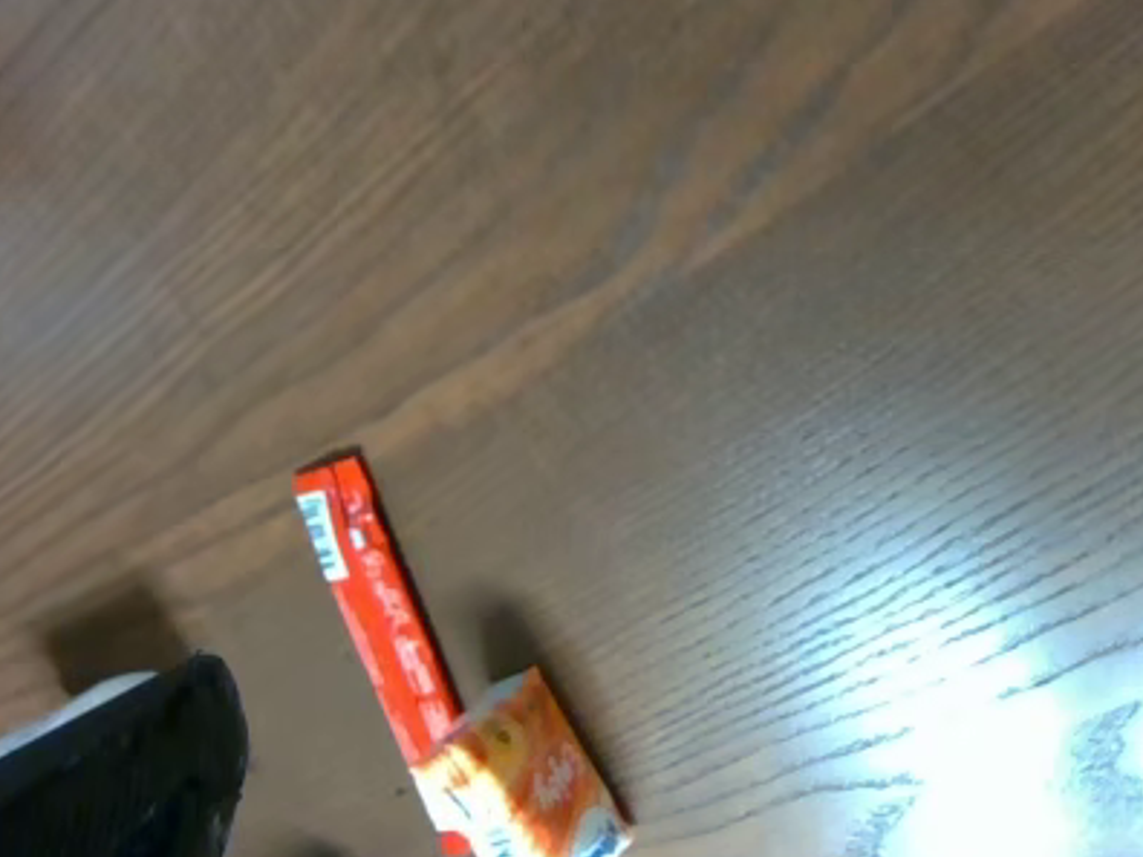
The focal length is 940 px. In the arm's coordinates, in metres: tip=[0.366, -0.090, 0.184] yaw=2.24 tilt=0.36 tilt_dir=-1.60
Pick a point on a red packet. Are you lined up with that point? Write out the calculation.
Red packet: pixel (356, 555)
Spot straight below the gripper: (885, 389)
Gap right in the picture ≈ -0.185 m
Gap up in the picture ≈ -0.070 m
Picture right, in the arm's axes = (cos(yaw), sin(yaw)) = (cos(2.24), sin(2.24)) = (-0.620, 0.784)
Picture up, in the arm's axes = (-sin(yaw), cos(yaw)) = (-0.784, -0.620)
Move = gap right * picture right + gap up * picture up = -0.185 * (-0.620, 0.784) + (-0.070) * (-0.784, -0.620) = (0.170, -0.102) m
Goal = tip + move = (0.366, -0.090) + (0.170, -0.102) = (0.536, -0.192) m
Distance to move = sqrt(0.170^2 + (-0.102)^2) = 0.198 m
Lined up (within 0.02 m)? 0.198 >= 0.02, so no
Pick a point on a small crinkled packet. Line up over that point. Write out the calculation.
Small crinkled packet: pixel (512, 786)
Spot straight below the gripper: (885, 389)
Gap right in the picture ≈ -0.108 m
Gap up in the picture ≈ -0.127 m
Picture right, in the arm's axes = (cos(yaw), sin(yaw)) = (cos(2.24), sin(2.24)) = (-0.620, 0.784)
Picture up, in the arm's axes = (-sin(yaw), cos(yaw)) = (-0.784, -0.620)
Move = gap right * picture right + gap up * picture up = -0.108 * (-0.620, 0.784) + (-0.127) * (-0.784, -0.620) = (0.167, -0.006) m
Goal = tip + move = (0.366, -0.090) + (0.167, -0.006) = (0.533, -0.096) m
Distance to move = sqrt(0.167^2 + (-0.006)^2) = 0.167 m
Lined up before moving (within 0.02 m)? 0.167 >= 0.02, so no
